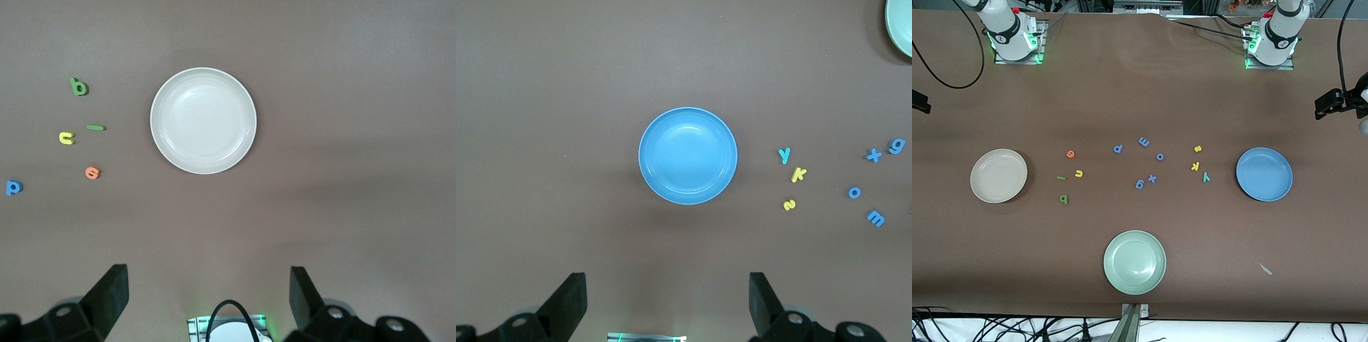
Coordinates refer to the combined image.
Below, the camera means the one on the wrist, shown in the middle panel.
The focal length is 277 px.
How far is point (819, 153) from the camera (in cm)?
57.5
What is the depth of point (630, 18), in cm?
52.1
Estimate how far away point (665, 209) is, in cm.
60.3
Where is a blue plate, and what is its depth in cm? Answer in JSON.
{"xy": [688, 155], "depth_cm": 56.8}
